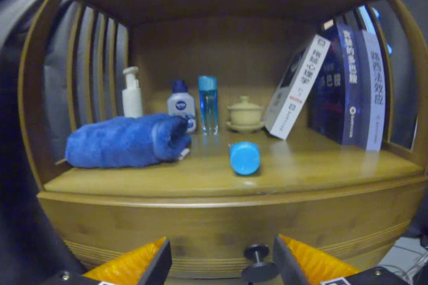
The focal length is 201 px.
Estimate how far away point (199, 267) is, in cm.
20.2
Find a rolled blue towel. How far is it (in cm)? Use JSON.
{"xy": [126, 141], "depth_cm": 21.6}
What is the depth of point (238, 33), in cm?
40.9
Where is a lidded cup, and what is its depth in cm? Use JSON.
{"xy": [245, 114], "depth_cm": 39.2}
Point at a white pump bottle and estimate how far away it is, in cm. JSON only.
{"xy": [132, 93], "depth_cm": 36.5}
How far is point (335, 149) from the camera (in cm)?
28.9
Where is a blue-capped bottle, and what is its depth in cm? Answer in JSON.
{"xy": [245, 157], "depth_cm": 19.6}
